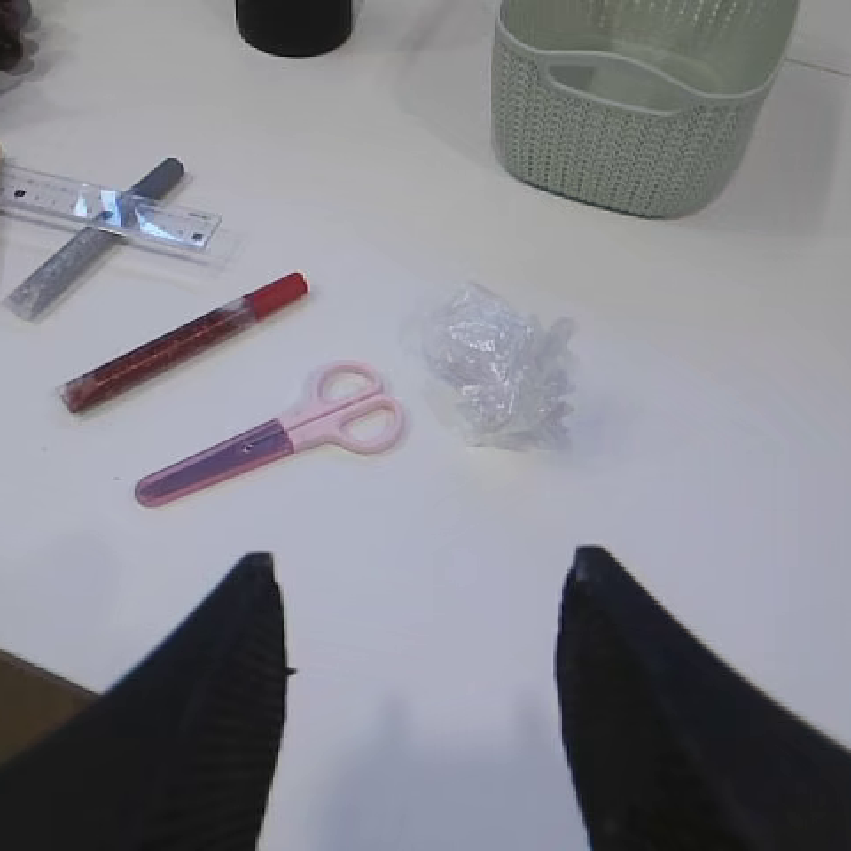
fingertips to the crumpled plastic sheet at (499, 364): 282 millimetres
